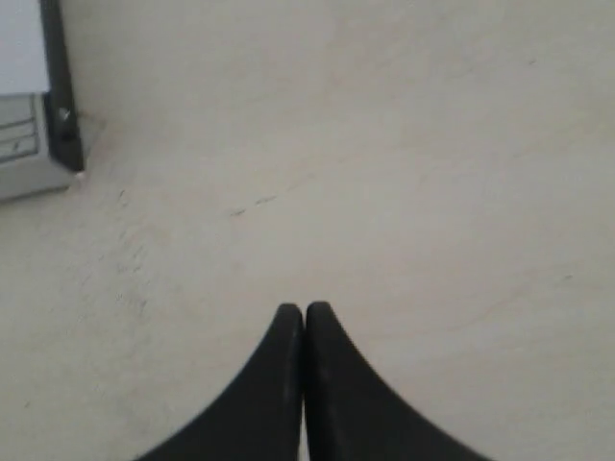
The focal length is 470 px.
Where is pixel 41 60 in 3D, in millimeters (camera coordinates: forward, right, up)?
(226, -125, 71)

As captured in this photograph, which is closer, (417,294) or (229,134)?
(417,294)

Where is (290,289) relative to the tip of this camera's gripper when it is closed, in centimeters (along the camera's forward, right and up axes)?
(10.0, -0.7, -0.5)

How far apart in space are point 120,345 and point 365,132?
15.6cm

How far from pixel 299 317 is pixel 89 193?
0.178 metres

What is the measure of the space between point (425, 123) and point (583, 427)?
0.152m

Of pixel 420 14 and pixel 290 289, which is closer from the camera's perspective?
pixel 290 289

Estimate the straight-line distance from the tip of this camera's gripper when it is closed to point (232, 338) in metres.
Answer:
0.104

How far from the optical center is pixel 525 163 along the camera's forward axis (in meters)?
0.233

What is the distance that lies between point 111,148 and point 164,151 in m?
0.028

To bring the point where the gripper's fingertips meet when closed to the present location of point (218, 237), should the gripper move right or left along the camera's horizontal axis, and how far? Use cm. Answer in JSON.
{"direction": "left", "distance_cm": 4.2}

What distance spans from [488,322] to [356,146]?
104 millimetres

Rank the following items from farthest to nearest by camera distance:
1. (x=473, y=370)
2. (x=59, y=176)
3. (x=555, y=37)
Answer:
1. (x=555, y=37)
2. (x=59, y=176)
3. (x=473, y=370)

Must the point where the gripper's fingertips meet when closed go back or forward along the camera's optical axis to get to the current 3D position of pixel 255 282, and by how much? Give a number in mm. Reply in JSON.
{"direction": "forward", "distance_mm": 102}

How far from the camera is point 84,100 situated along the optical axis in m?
0.261

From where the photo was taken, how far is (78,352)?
0.714 ft

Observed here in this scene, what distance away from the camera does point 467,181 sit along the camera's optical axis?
9.14 inches

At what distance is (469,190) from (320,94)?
0.092 meters

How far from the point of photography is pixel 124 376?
0.699 feet

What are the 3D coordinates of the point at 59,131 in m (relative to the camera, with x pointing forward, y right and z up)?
(0.219, -0.113, 0.036)

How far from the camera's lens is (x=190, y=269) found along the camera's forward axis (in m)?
0.227

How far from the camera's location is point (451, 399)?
0.202 metres

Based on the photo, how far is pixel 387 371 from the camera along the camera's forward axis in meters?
0.207

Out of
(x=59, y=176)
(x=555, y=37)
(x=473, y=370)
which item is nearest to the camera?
(x=473, y=370)

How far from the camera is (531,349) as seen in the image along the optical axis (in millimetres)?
206

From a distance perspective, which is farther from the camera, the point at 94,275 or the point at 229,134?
the point at 229,134

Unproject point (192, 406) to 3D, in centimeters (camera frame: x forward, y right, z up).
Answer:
(20.8, -4.9, -8.5)
